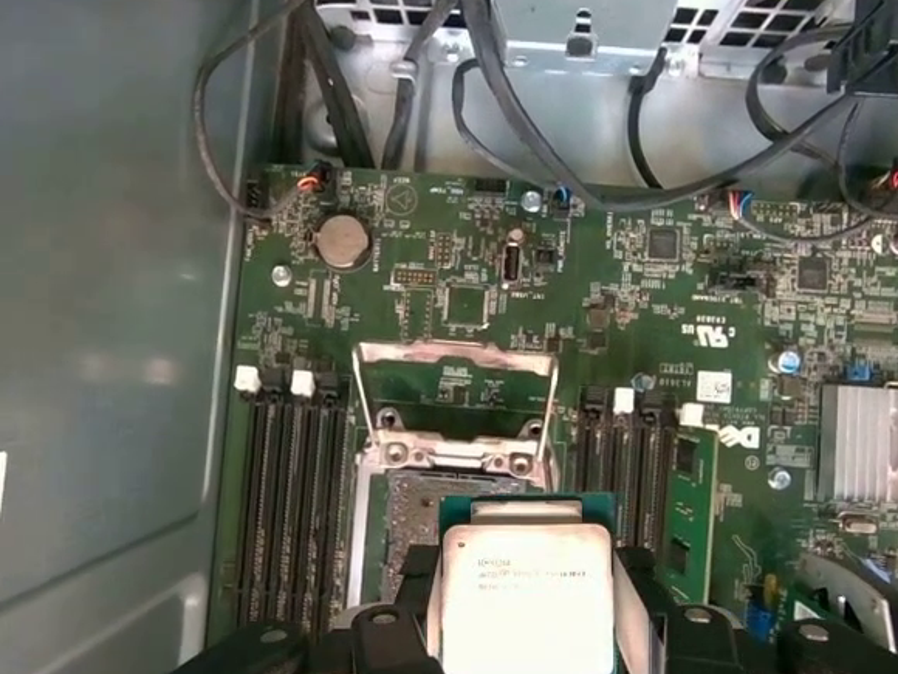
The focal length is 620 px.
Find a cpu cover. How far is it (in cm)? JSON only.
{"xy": [454, 453], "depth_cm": 22.4}
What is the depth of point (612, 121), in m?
0.251
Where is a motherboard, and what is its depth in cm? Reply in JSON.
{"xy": [651, 309], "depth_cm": 23.5}
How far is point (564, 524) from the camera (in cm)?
15.5
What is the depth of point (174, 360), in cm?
20.1
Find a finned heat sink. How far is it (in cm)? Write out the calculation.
Pixel: (887, 447)
Edges: (885, 502), (891, 388)
Span in pixels = sqrt((891 - 885)^2 + (502 - 388)^2) = 114 px
True span: about 4.1 cm
Distance = focal length * true span / span in pixels = 620 * 4.1 / 114 = 22.3 cm
